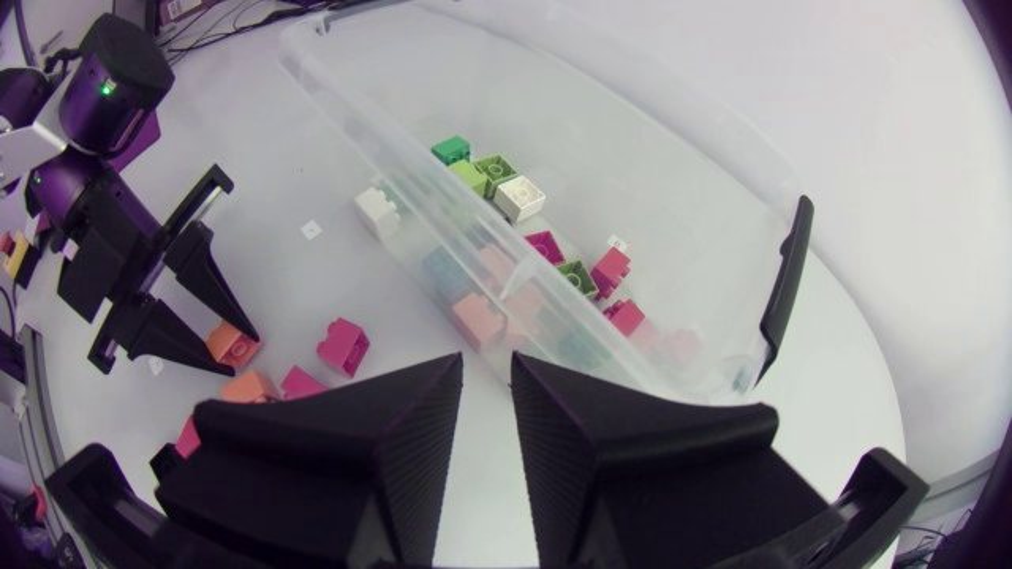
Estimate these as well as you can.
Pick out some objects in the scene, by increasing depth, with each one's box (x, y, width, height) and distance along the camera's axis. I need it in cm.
pink toy brick: [281, 365, 46, 35]; 19.6 cm
pink toy brick: [316, 318, 54, 60]; 21.3 cm
pink toy brick: [604, 300, 41, 37]; 24.8 cm
pink toy brick: [591, 247, 38, 53]; 26.9 cm
white toy brick: [354, 187, 46, 53]; 27.0 cm
green toy brick: [557, 261, 42, 38]; 27.8 cm
pink toy brick: [525, 231, 40, 35]; 28.7 cm
green toy brick: [449, 160, 41, 38]; 30.2 cm
white toy brick: [493, 175, 53, 49]; 30.8 cm
green toy brick: [432, 136, 38, 30]; 31.6 cm
green toy brick: [474, 155, 43, 44]; 32.5 cm

